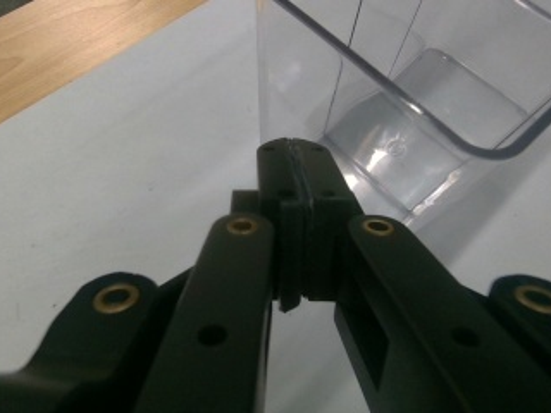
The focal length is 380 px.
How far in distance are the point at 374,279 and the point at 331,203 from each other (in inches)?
0.96

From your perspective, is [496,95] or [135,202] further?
[496,95]

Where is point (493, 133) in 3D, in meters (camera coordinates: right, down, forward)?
(0.108, -0.036, 0.187)

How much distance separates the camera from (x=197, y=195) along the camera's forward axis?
6.62 inches

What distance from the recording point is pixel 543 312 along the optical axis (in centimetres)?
6.2

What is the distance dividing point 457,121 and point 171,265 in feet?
0.510

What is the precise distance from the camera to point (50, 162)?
17.3cm

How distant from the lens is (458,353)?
0.172 feet

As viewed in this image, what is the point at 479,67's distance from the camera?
204mm

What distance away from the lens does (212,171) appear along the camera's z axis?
173mm

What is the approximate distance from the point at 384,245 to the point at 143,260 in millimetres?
112

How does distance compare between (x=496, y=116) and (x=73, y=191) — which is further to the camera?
(x=496, y=116)

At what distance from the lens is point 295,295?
0.302 feet

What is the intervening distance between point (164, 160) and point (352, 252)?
0.399 ft

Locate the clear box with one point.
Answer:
(434, 95)

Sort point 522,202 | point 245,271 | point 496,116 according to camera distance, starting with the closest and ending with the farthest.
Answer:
point 245,271, point 522,202, point 496,116

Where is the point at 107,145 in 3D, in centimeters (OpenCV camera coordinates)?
(-8.1, -2.9, 17.7)

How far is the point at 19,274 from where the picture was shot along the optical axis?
15.2 centimetres
